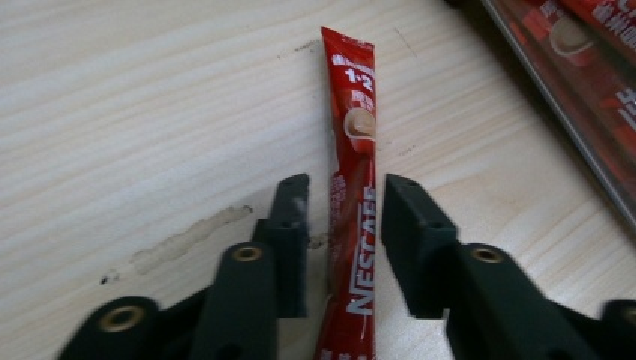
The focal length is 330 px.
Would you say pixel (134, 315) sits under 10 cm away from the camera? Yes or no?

yes

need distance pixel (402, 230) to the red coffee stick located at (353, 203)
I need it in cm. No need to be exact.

My estimate is 2 cm.

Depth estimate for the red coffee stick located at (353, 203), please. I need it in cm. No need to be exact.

Somewhere near 10 cm.

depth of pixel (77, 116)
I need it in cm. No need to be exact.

Maybe 13 cm.

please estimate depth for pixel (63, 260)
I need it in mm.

Maybe 112 mm.

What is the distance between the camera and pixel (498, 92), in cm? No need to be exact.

Estimated at 15 cm.

